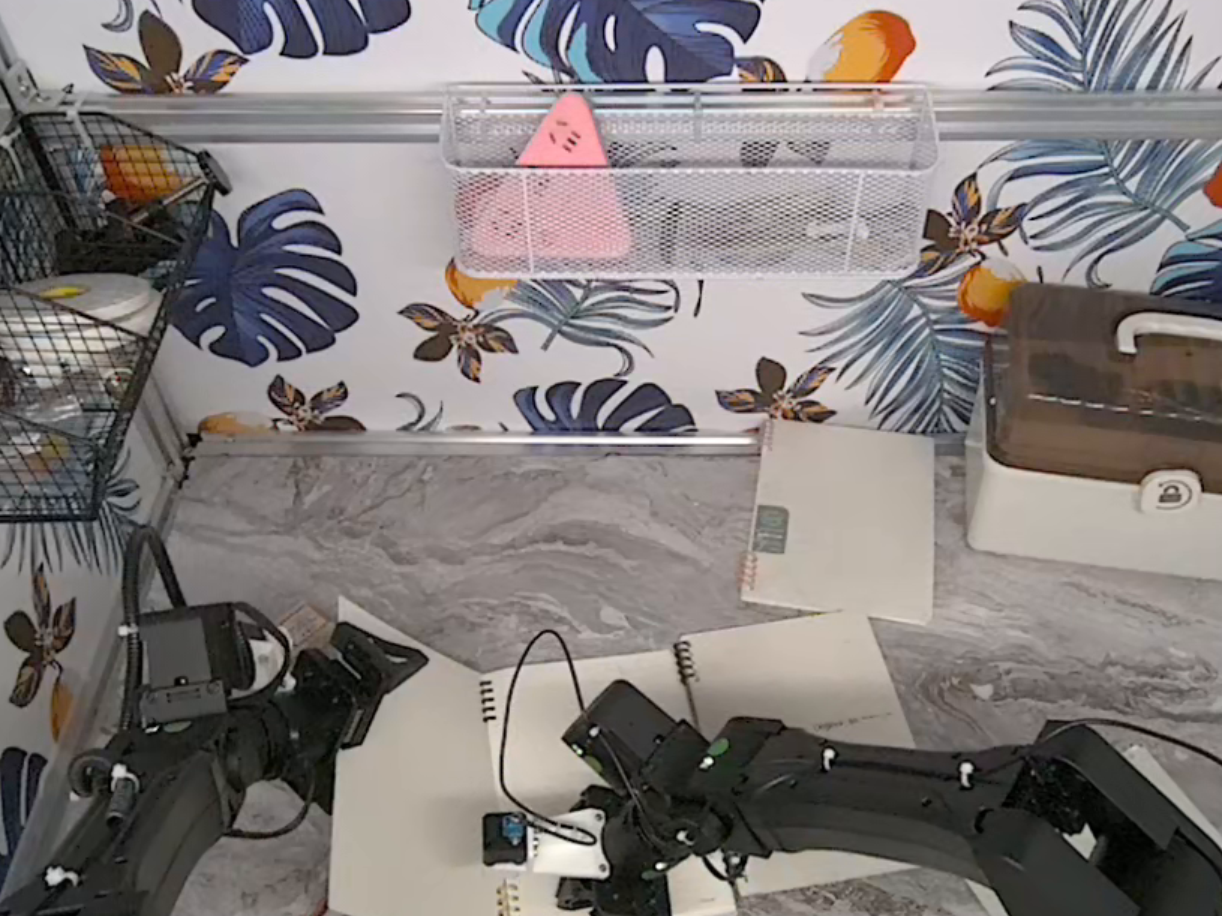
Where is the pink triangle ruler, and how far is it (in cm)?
(563, 204), 88.7 cm
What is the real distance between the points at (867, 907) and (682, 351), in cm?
59.3
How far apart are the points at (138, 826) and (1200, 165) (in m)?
1.006
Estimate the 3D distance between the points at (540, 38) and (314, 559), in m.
0.544
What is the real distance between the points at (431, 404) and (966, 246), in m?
0.592
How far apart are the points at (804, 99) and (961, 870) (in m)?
0.676
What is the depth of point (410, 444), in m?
1.292
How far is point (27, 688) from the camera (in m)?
1.008
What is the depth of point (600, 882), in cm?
80.6
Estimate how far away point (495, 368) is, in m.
1.209
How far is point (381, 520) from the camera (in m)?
1.171
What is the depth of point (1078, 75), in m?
0.941
